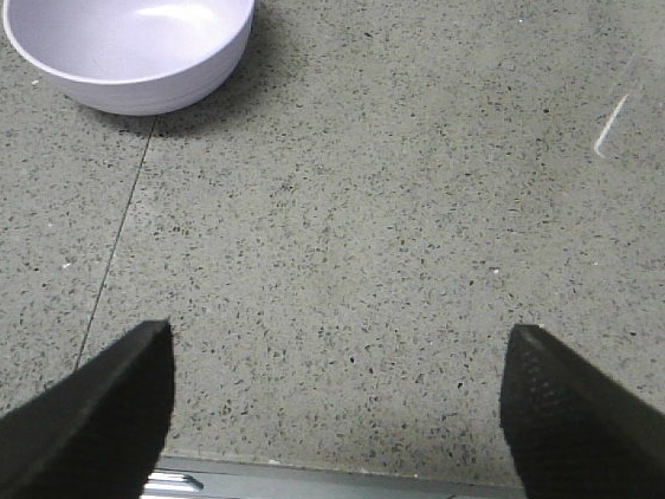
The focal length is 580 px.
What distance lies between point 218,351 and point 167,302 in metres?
0.038

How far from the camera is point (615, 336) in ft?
0.964

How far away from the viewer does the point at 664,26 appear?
40.1cm

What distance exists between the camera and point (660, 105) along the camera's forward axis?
0.366m

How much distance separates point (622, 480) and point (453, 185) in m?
0.269

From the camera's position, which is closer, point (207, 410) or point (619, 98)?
point (207, 410)

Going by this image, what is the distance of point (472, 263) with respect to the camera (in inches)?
12.27

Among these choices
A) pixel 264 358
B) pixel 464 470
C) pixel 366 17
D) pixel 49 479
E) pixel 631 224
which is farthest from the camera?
pixel 366 17

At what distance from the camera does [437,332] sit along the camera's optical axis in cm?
29.3

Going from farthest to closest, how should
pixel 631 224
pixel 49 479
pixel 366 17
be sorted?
pixel 366 17 → pixel 631 224 → pixel 49 479

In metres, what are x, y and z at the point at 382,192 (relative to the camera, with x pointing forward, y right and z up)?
(0.332, 0.029, 0.033)

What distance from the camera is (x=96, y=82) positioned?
28.9 centimetres

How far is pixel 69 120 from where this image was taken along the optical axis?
1.150 ft

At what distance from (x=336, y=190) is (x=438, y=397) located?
0.125 metres

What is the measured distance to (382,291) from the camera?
0.995 ft

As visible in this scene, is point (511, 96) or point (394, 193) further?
point (511, 96)

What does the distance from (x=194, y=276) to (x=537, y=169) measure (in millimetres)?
204

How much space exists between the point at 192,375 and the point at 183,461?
0.122 ft

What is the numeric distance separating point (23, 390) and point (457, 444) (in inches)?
7.83

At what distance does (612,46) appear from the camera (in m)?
0.391

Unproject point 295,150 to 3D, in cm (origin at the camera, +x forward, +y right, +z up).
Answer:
(34.5, -2.2, 5.8)

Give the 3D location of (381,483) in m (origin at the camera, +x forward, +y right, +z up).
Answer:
(0.271, 0.022, -0.105)

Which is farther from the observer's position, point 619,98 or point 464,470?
point 619,98
